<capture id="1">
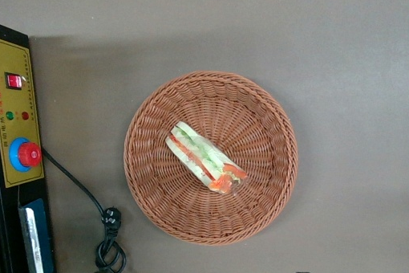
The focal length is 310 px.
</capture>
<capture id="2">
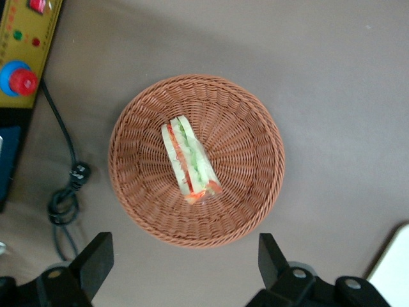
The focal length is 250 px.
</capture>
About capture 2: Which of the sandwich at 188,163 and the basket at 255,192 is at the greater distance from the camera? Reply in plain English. Looks like the basket.
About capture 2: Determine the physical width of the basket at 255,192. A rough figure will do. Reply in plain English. 11 in
